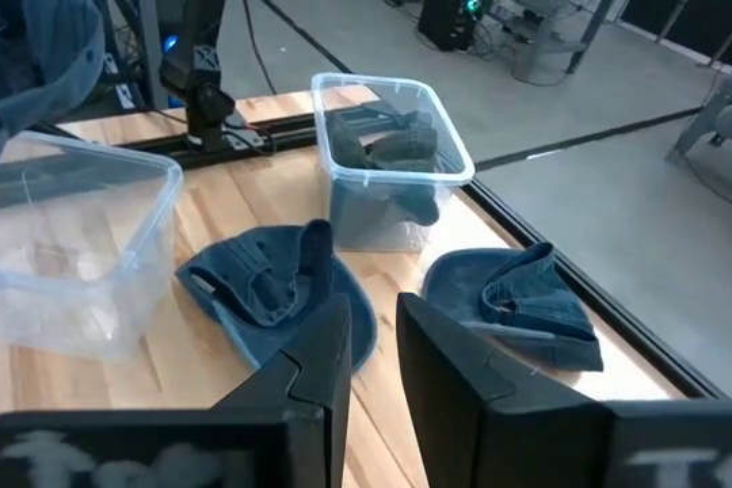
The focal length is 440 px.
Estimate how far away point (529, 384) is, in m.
0.06
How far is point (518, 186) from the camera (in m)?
2.28
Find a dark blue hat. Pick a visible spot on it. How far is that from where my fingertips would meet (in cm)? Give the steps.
Where the fingertips would meet: at (382, 316), depth ≈ 10.9 cm
Dark blue hat: at (496, 289), depth ≈ 56.6 cm
Ahead = object depth - fingertip depth = 56.6 - 10.9 = 45.7 cm
Right of the fingertips ≈ 19.1 cm
Down from the fingertips ≈ 4.4 cm
Straight-line distance = √(ahead² + right² + down²) = √(45.7² + 19.1² + 4.4²) = 49.7 cm
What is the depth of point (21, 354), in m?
0.44
